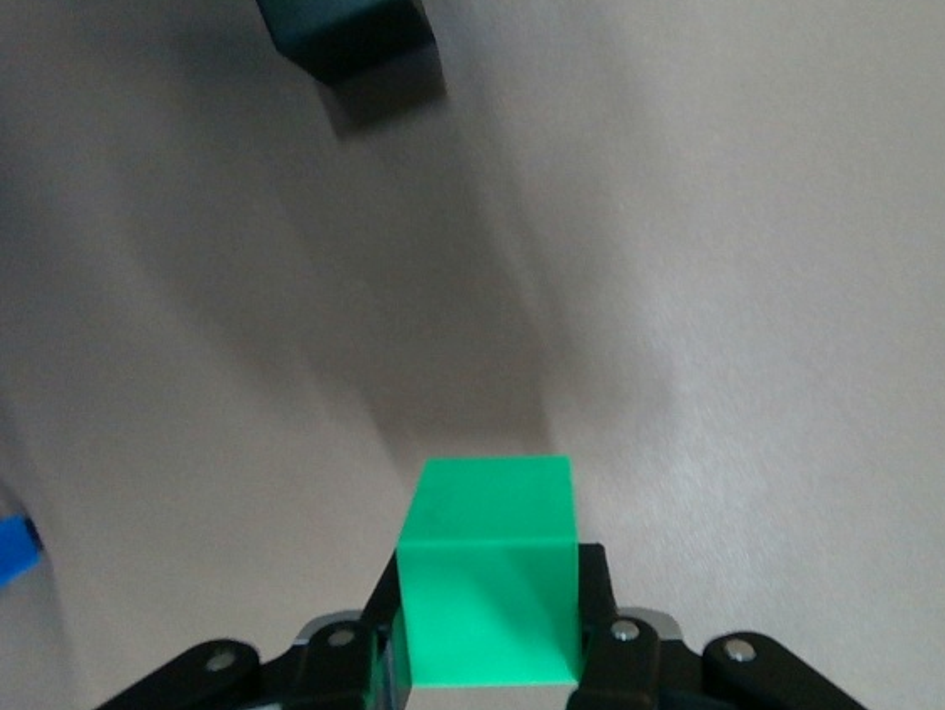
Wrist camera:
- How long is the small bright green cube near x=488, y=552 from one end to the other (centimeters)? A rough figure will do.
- 5 cm
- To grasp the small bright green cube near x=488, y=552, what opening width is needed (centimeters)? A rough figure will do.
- 3 cm
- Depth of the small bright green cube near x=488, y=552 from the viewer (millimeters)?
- 120 mm
